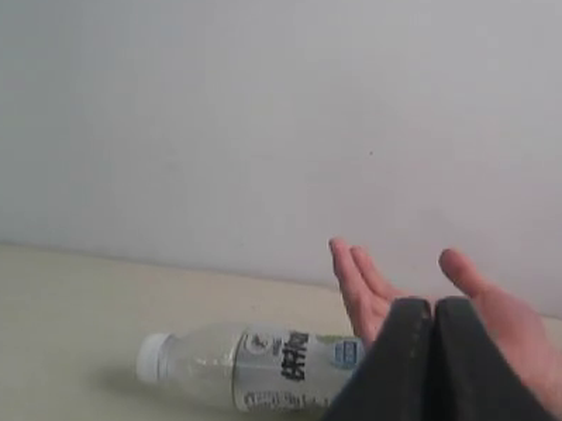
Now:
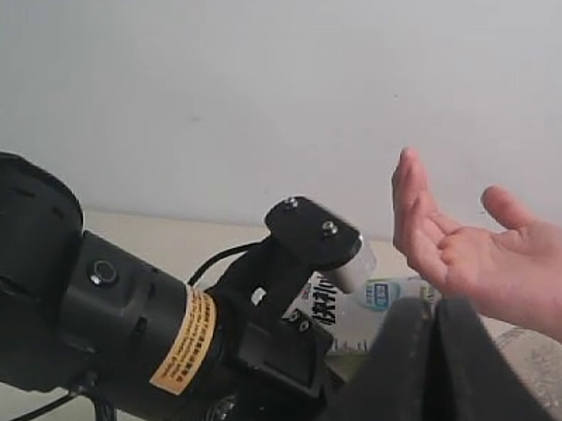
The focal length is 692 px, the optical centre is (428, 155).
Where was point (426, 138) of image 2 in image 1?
[399, 192]
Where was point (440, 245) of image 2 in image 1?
hidden
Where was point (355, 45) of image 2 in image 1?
[334, 101]
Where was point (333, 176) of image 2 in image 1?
[307, 226]
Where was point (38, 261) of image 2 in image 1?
moved
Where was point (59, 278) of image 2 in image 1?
moved
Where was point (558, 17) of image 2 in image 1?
[529, 83]
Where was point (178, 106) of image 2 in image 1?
[157, 152]
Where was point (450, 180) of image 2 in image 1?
[421, 234]
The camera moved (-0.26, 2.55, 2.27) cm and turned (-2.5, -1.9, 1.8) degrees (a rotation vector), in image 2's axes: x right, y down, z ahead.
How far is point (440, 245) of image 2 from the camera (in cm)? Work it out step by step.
Same point in image 1: hidden, so can't triangulate
Depth by eye ≈ 38.4 cm
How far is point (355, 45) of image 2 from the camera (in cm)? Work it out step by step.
Same point in image 1: (334, 101)
Lens distortion: small
Corrected for the turn = (334, 101) rotated by (2.5, 1.9, -1.8) degrees = (355, 73)
Parallax in y = 73 - 45 = 28 px
Pixels from centre = 73 - 155 = -82 px
Depth = (focal length × move down - pixels from centre × move ahead) / parallax = (692 × 2.55 - (-82) × 2.27) / 28 = (1764.6 - (-186.14)) / 28 = 1950.74 / 28 = 69.7 cm
